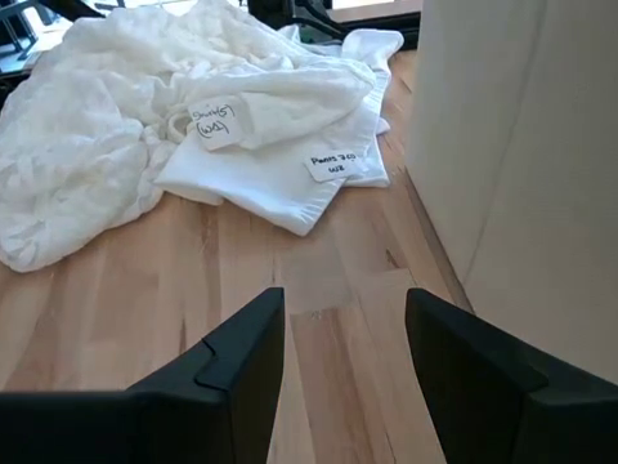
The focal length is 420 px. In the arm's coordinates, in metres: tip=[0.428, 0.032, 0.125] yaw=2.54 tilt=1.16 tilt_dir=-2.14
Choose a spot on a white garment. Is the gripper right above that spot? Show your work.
White garment: at (67, 163)
Spot straight below the gripper: below the image
Gap right in the image ≈ -0.195 m
Gap up in the image ≈ 0.192 m
Image right, in the arm's axes = (cos(yaw), sin(yaw)) = (cos(2.54), sin(2.54)) = (-0.824, 0.566)
Image up, in the arm's axes = (-sin(yaw), cos(yaw)) = (-0.566, -0.824)
Move = gap right · image right + gap up · image up = -0.195 · (-0.824, 0.566) + 0.192 · (-0.566, -0.824) = (0.052, -0.269) m
New position = tip + move = (0.428, 0.032) + (0.052, -0.269) = (0.480, -0.237) m
Length of the move = √(0.052² + (-0.269)²) = 0.274 m
Lined up (within 0.02 m)? 0.274 ≥ 0.02, so no
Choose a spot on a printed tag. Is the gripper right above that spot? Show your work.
Printed tag: at (214, 115)
Spot straight below the gripper: below the image
Gap right in the image ≈ -0.095 m
Gap up in the image ≈ 0.255 m
Image right, in the arm's axes = (cos(yaw), sin(yaw)) = (cos(2.54), sin(2.54)) = (-0.824, 0.566)
Image up, in the arm's axes = (-sin(yaw), cos(yaw)) = (-0.566, -0.824)
Move = gap right · image right + gap up · image up = -0.095 · (-0.824, 0.566) + 0.255 · (-0.566, -0.824) = (-0.066, -0.264) m
New position = tip + move = (0.428, 0.032) + (-0.066, -0.264) = (0.362, -0.232) m
Length of the move = √((-0.066)² + (-0.264)²) = 0.272 m
Lined up (within 0.02 m)? 0.272 ≥ 0.02, so no
